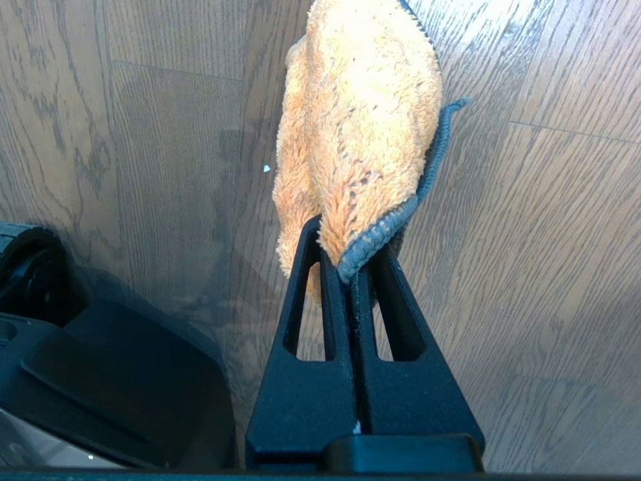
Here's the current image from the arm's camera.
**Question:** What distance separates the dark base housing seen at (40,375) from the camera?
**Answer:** Estimated at 32.0 centimetres.

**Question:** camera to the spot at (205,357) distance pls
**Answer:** About 55.5 centimetres from the camera.

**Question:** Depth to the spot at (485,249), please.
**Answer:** 48.5 centimetres, roughly.

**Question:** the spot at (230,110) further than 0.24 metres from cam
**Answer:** Yes

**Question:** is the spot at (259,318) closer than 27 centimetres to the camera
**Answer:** No

